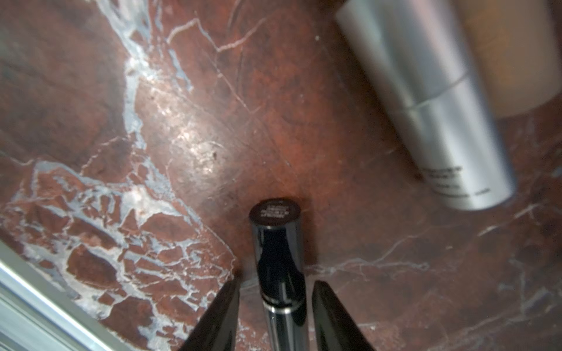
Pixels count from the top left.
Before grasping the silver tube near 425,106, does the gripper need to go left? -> Nope
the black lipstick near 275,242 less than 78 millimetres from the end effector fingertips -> Yep
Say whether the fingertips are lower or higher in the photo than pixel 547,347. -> Higher
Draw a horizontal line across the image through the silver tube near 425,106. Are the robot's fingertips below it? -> Yep
